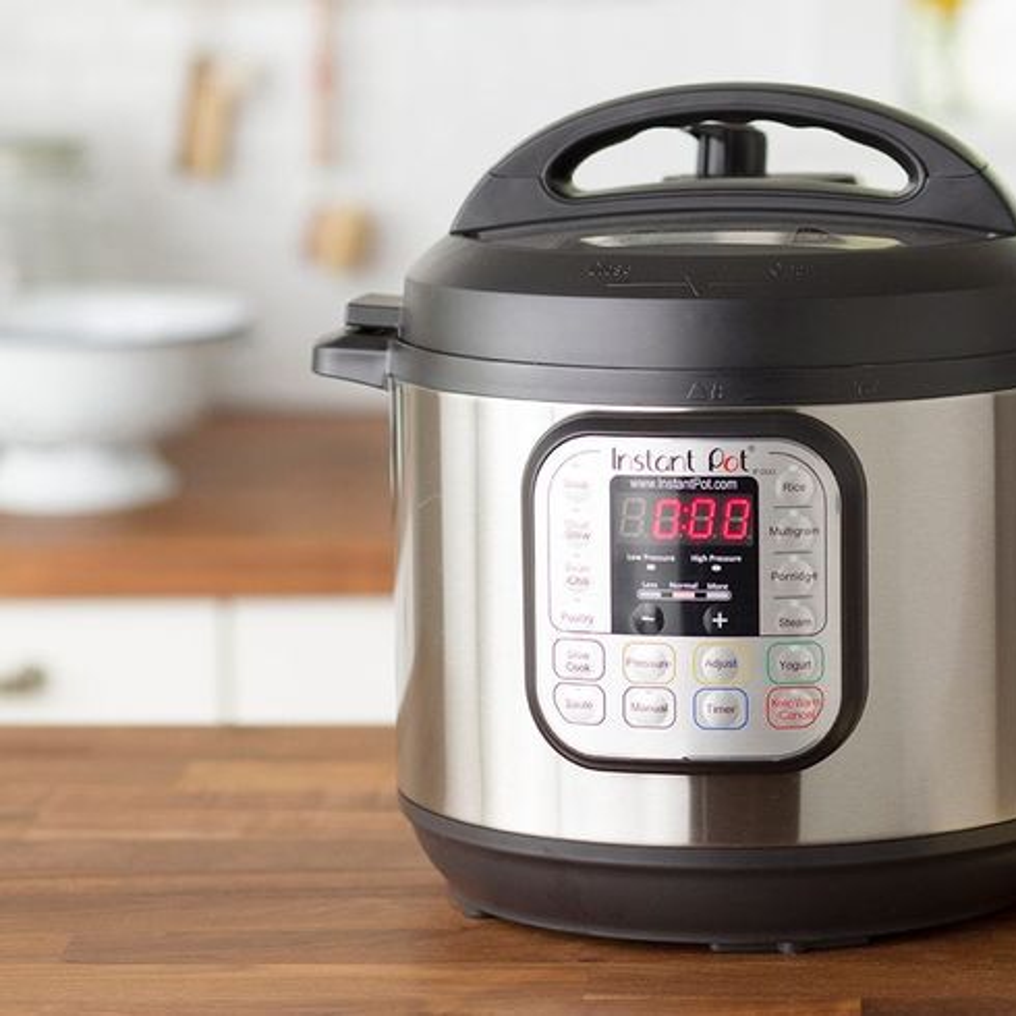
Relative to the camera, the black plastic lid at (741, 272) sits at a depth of 137.5 cm.
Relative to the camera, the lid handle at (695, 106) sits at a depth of 146.2 cm.
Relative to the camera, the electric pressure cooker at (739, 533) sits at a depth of 137.0 cm.
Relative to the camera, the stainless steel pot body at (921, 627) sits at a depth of 139.3 cm.
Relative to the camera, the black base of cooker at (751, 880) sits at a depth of 139.9 cm.
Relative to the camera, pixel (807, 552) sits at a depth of 137.3 cm.
